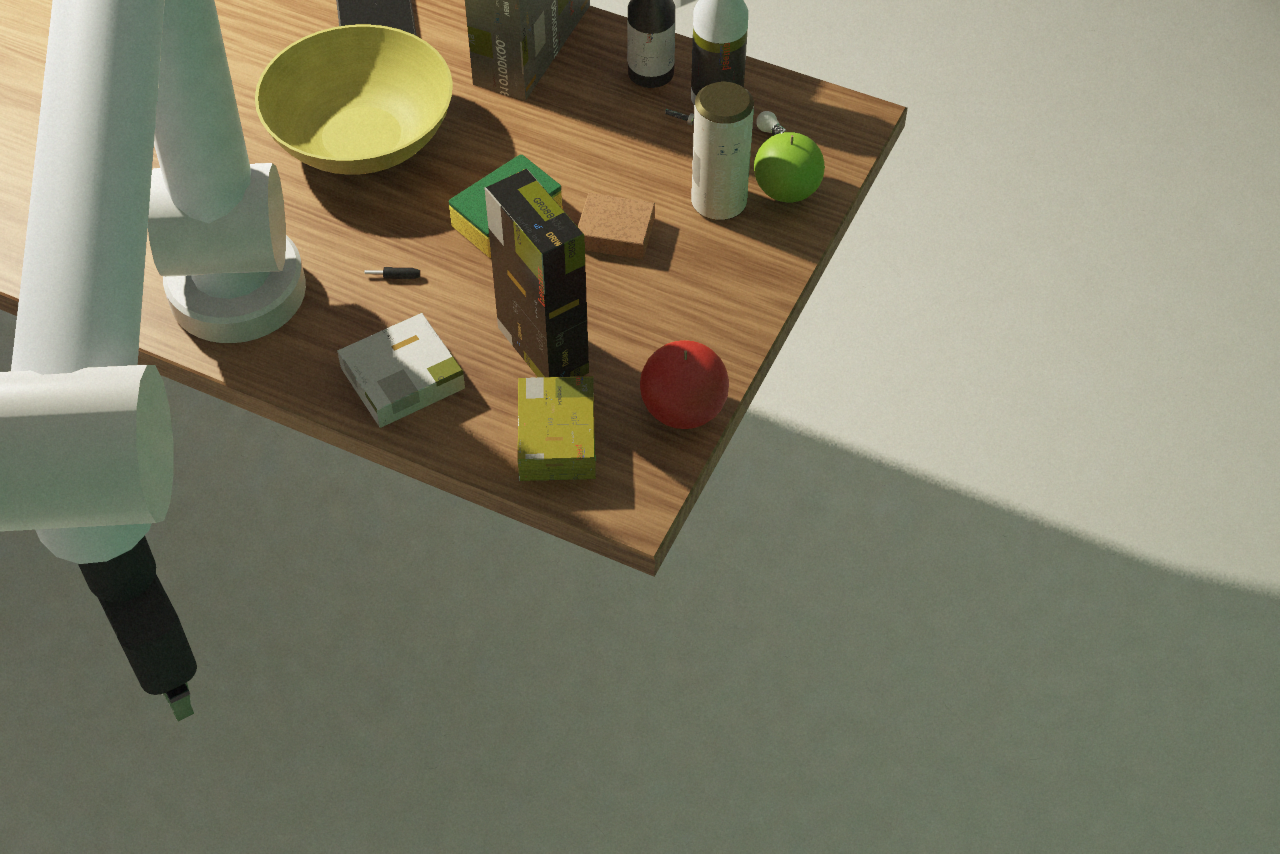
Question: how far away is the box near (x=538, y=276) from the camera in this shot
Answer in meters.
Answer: 1.46

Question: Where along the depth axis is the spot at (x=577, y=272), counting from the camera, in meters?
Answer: 1.47

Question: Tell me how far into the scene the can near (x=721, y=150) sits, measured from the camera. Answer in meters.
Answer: 1.62

